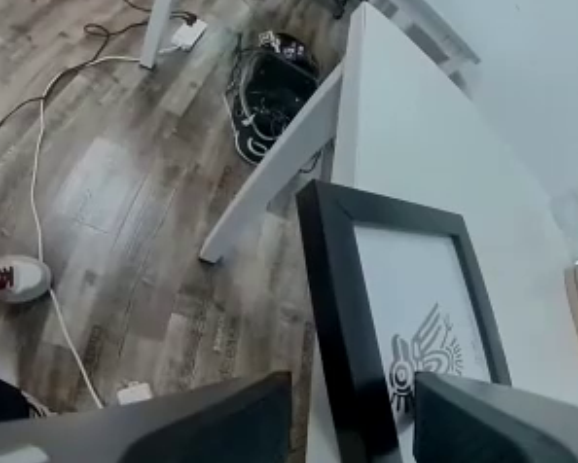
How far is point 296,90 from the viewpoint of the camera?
130.2 centimetres

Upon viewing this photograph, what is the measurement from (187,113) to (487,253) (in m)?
1.13

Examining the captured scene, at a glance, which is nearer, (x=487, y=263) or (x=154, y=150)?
(x=487, y=263)

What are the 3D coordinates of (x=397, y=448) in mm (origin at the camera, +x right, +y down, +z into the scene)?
(34, 76, 83)

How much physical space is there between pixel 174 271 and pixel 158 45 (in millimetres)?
849

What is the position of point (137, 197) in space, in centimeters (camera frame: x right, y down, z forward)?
(-45.5, -9.9, 85.9)

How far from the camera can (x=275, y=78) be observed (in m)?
1.29

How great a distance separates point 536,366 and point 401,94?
282mm

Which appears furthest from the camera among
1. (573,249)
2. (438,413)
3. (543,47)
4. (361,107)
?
(543,47)

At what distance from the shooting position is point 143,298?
2.462ft

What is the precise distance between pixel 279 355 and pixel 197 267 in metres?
0.34

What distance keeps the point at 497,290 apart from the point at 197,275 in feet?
2.55

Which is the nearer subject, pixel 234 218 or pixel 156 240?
pixel 234 218

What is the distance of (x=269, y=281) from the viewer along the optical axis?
923 mm

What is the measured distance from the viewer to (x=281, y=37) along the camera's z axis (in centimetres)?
146.1

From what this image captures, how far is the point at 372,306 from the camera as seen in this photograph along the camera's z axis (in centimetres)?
9.9

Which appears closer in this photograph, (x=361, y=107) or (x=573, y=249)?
(x=361, y=107)

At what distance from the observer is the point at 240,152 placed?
1093mm

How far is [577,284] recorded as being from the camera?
296mm

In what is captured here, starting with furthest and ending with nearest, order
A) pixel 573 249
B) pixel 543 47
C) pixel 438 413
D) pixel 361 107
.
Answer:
pixel 543 47 → pixel 573 249 → pixel 361 107 → pixel 438 413

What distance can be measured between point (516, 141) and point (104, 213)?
3.915ft

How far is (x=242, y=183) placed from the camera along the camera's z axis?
1047 millimetres

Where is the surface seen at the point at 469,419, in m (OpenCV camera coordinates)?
(0.042, 0.047, 0.055)
